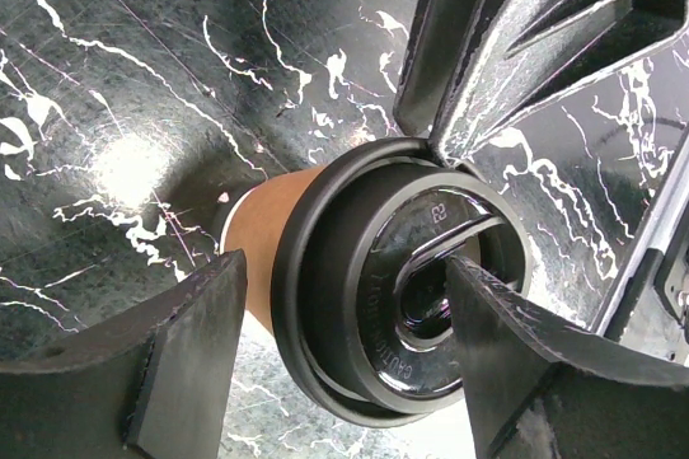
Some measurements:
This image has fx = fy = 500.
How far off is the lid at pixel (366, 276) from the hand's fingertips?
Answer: The fingertips are 21 mm from the lid at pixel (366, 276).
